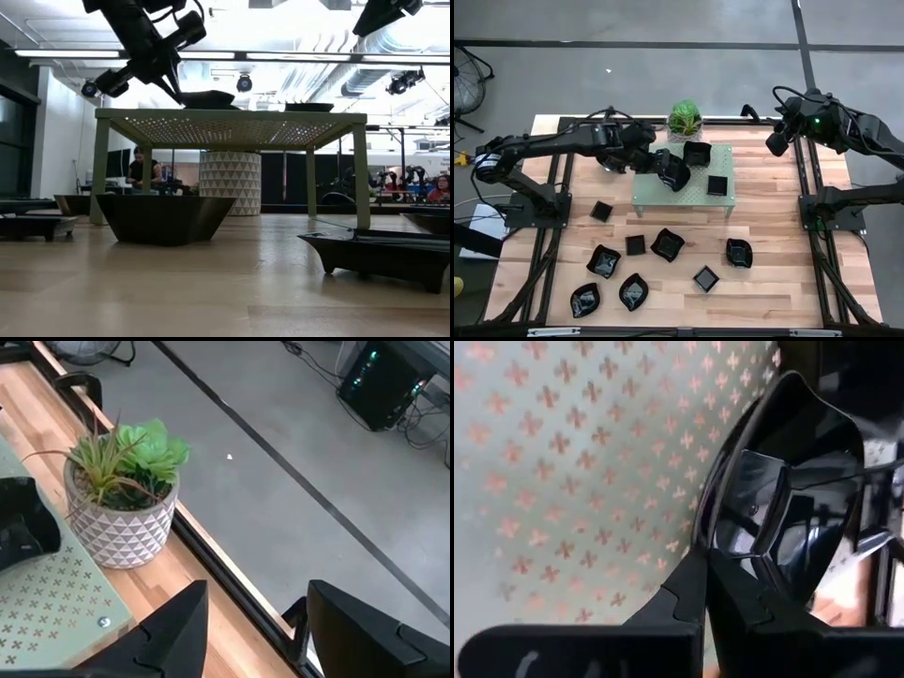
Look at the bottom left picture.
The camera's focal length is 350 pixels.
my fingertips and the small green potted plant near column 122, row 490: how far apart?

approx. 11.6 inches

